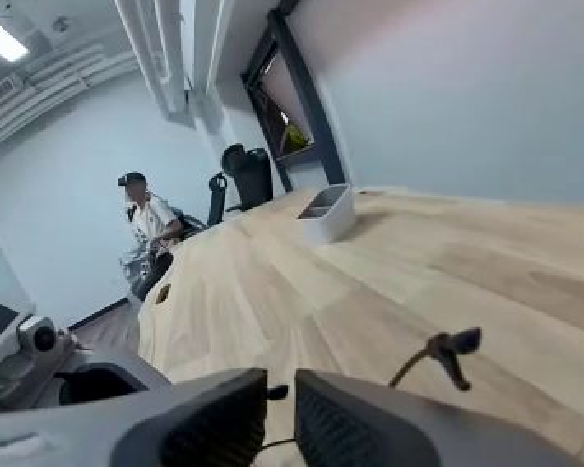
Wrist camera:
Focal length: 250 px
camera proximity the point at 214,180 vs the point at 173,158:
point at 214,180
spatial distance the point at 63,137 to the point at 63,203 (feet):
2.9
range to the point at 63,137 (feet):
8.0
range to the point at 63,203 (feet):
8.3
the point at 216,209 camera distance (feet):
7.8
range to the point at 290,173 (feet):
8.2
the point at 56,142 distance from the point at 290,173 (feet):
10.3
